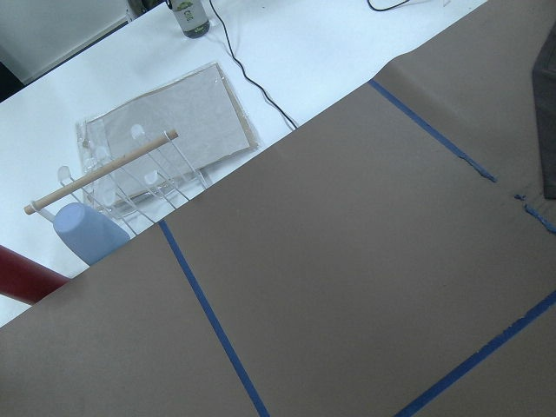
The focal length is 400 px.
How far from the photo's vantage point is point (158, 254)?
0.594 m

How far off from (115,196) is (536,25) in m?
0.767

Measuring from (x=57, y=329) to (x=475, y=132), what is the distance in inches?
25.78

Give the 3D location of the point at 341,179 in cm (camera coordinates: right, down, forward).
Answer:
(9.2, -4.5, 58.4)

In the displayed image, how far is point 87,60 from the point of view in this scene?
1.030 meters

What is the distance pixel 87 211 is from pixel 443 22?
2.501ft

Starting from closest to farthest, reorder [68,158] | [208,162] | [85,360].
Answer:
[85,360], [208,162], [68,158]

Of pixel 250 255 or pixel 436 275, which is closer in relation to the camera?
pixel 436 275

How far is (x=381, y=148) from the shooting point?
0.592 meters

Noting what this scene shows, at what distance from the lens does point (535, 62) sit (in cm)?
60.2

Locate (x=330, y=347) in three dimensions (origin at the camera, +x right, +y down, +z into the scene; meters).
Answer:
(0.062, 0.163, 0.479)

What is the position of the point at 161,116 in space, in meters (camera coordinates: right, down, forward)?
(-0.252, -0.202, 0.867)

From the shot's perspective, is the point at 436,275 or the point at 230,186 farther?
the point at 230,186

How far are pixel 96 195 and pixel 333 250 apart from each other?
1.548 feet

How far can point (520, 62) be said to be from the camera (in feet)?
1.998

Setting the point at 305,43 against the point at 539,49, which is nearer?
the point at 539,49

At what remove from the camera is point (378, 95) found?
64.0 centimetres

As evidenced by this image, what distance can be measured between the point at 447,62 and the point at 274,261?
419mm

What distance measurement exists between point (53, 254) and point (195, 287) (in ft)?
1.219

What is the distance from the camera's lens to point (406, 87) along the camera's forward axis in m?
0.635

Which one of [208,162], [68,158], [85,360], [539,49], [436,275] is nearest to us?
[436,275]

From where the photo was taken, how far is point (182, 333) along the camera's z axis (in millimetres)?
530

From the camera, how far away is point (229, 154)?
0.774 metres
